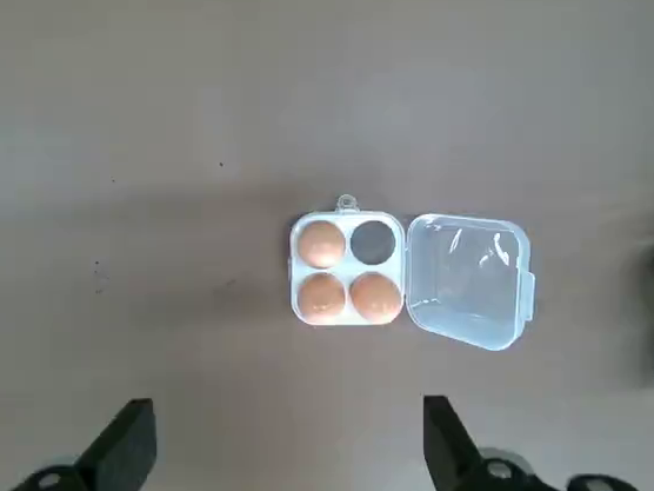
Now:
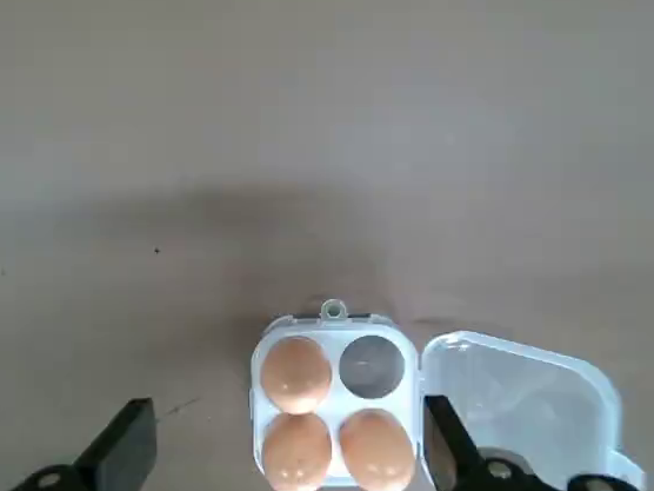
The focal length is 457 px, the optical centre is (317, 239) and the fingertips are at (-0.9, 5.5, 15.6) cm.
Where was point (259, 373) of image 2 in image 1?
[296, 245]
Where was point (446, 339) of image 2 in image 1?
[424, 220]
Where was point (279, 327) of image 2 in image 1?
[309, 216]
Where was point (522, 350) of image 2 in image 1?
[474, 222]
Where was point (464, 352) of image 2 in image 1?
[437, 230]
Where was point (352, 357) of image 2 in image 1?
[359, 236]
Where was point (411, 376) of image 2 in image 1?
[399, 246]
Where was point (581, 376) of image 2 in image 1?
[509, 231]
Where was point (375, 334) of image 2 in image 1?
[375, 220]
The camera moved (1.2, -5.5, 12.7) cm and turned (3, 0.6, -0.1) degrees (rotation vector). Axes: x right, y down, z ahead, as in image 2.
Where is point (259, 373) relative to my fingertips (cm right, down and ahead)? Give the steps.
In image 1: (296, 245)
Lens distortion: small
With the camera's turn undone = (296, 245) rotated by (-3, -0.6, 0.1) degrees = (291, 269)
Shift in y = 269 - 373 = -104 px
Pixels from centre = 269 - 239 = 30 px
Depth = (focal length * move down - pixels from centre * move ahead) / shift = (457 * (-5.5) - 30 * 12.7) / (-104) = (-2513.5 - 381) / (-104) = -2894.5 / (-104) = 27.8 cm
Right of the camera = (x - centre x) * depth / focal length = (259 - 317) * 27.8 / 457 = -3.5 cm
Down from the camera = (y - centre y) * depth / focal length = (373 - 239) * 27.8 / 457 = 8.2 cm
Offset = (right, down, depth) - fingertips = (-3.5, 8.2, 27.8) - (-0.9, 5.5, 15.6) = (-2.6, 2.7, 12.2) cm
Between the fingers? no
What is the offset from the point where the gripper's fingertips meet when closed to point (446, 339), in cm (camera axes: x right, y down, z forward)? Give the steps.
In image 1: (424, 220)
Lens distortion: small
With the camera's turn undone = (424, 220) rotated by (-3, -0.6, 0.1) degrees = (419, 244)
Shift in y = 244 - 339 = -95 px
Pixels from centre = 244 - 239 = 5 px
Depth = (focal length * move down - pixels from centre * move ahead) / shift = (457 * (-5.5) - 5 * 12.7) / (-95) = (-2513.5 - 63.5) / (-95) = -2577 / (-95) = 27.1 cm
Right of the camera = (x - centre x) * depth / focal length = (446 - 317) * 27.1 / 457 = 7.6 cm
Down from the camera = (y - centre y) * depth / focal length = (339 - 239) * 27.1 / 457 = 5.9 cm
Offset = (right, down, depth) - fingertips = (7.6, 5.9, 27.1) - (-0.9, 5.5, 15.6) = (8.5, 0.4, 11.5) cm
Between the fingers? no
